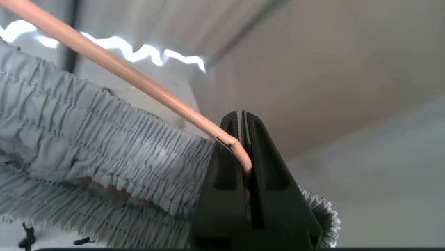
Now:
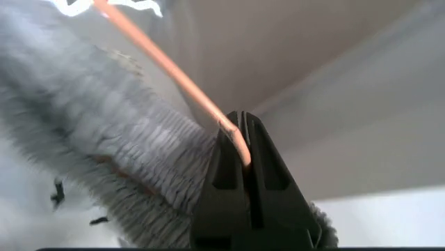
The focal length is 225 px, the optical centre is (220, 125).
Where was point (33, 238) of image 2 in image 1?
out of view
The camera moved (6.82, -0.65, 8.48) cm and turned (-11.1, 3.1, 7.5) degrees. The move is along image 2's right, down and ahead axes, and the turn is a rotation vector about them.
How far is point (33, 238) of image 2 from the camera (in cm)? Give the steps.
Same point in image 1: out of view, so can't triangulate
Depth by eye ~ 85.5 cm
